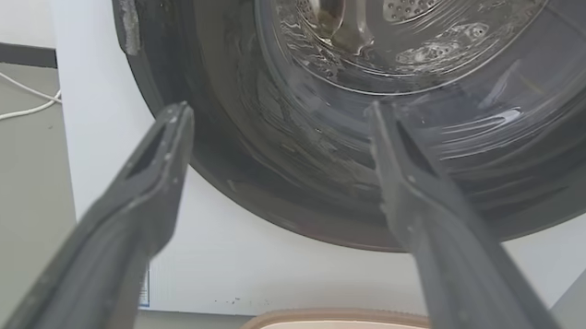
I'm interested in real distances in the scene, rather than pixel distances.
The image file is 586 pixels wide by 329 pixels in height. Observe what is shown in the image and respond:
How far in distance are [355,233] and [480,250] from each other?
0.424 meters

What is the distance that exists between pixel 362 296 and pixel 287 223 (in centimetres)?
21.5

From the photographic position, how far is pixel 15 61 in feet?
3.530

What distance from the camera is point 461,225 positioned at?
0.071 m

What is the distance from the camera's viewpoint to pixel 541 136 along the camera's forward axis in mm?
432

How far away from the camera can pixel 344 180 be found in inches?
17.85

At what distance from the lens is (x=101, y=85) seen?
0.395 metres

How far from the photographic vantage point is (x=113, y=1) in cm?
31.0

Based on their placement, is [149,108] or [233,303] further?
[233,303]

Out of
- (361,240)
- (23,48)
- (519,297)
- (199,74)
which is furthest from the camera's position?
(23,48)

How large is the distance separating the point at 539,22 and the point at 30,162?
0.859 meters

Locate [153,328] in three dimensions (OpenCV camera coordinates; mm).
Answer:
(-187, 219, 651)

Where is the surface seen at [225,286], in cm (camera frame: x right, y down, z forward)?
(-8.4, 15.1, 60.3)

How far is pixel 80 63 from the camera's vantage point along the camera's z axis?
381 millimetres

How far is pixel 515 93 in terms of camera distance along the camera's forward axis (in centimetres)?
43.9

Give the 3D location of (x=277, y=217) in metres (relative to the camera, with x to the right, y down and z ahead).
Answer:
(-0.015, 0.052, 0.465)

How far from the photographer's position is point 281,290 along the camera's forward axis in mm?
613

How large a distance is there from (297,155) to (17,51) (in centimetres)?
95.4

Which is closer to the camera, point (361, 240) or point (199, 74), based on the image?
point (199, 74)

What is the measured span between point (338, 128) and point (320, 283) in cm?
24.7

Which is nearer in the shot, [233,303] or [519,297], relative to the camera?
[519,297]

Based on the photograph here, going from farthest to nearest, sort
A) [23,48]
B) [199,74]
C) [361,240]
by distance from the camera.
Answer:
[23,48]
[361,240]
[199,74]

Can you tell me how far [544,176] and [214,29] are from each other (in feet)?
1.128
